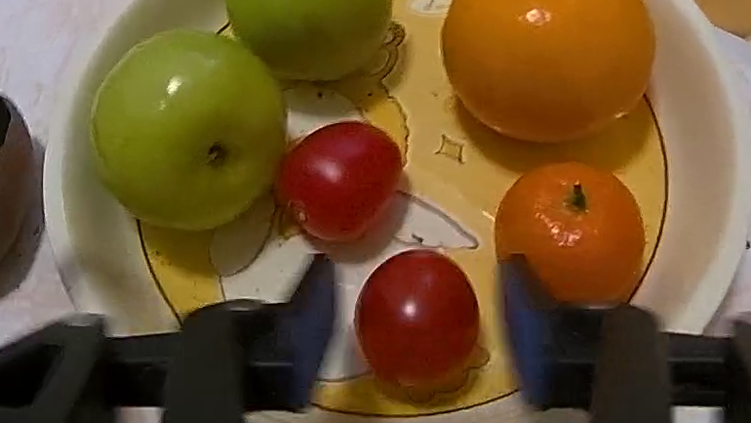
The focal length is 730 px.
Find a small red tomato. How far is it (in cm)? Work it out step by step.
Pixel: (339, 179)
Edge pixels: (296, 221), (385, 133)
Apparent size = sqrt((385 - 296)^2 + (221 - 133)^2) = 125 px
Actual size ≈ 3.4 cm
Depth = focal length * actual size / apparent size = 730 * 3.4 / 125 = 19.9 cm
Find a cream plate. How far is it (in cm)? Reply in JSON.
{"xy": [686, 152], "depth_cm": 20.5}
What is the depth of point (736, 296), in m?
0.191
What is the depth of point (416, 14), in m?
0.256
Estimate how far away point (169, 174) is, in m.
0.173
